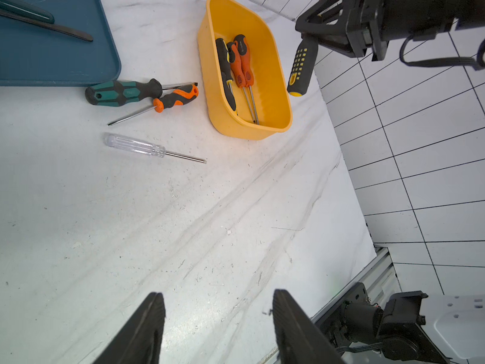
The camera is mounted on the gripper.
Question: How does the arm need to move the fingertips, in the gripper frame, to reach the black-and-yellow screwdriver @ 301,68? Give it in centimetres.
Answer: Right by 10.5 centimeters, up by 9.2 centimeters, forward by 21.1 centimeters

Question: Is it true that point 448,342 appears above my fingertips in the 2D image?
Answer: No

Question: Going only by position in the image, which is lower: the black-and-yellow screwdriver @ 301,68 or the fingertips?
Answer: The fingertips

